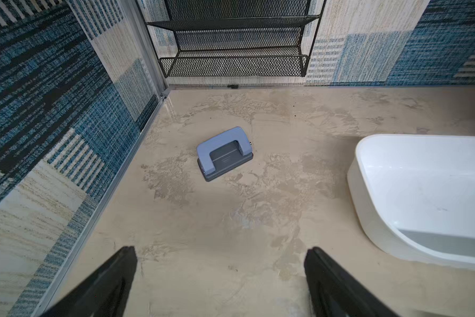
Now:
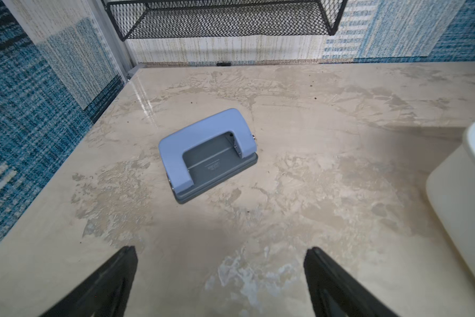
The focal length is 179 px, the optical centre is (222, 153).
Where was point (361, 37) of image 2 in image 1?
[333, 68]
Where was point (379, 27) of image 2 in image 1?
[346, 62]
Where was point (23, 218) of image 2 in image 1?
[118, 189]
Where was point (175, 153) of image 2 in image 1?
[206, 152]
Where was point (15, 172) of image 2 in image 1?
[103, 163]
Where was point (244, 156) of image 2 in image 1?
[244, 154]
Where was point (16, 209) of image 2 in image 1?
[103, 186]
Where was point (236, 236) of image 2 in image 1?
[239, 198]
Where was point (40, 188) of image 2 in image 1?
[114, 174]
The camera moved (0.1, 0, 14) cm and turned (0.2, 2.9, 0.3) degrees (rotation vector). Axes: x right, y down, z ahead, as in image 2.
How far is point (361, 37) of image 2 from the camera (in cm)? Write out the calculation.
In image 1: (333, 68)
Lens distortion: small, but non-square pixels can throw off triangulation
Depth ~ 34.0 cm
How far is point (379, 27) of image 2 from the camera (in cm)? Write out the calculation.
In image 1: (346, 62)
Lens distortion: small, but non-square pixels can throw off triangulation
Depth ~ 32.6 cm
